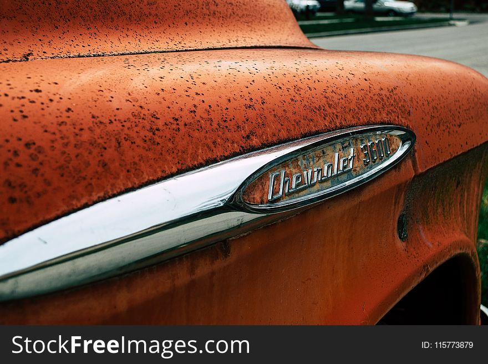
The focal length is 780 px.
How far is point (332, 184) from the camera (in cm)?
90.9
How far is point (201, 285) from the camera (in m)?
0.803
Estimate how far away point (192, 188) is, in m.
0.773
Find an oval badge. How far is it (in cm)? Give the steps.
Pixel: (324, 169)
Edges: (236, 202), (414, 134)
Apparent size = √((414 − 236)² + (202 − 134)²) = 191 px
True size ≈ 22.0 cm
Distance from the camera = focal length × true size / apparent size = 780 × 22.0 / 191 = 89.8 cm
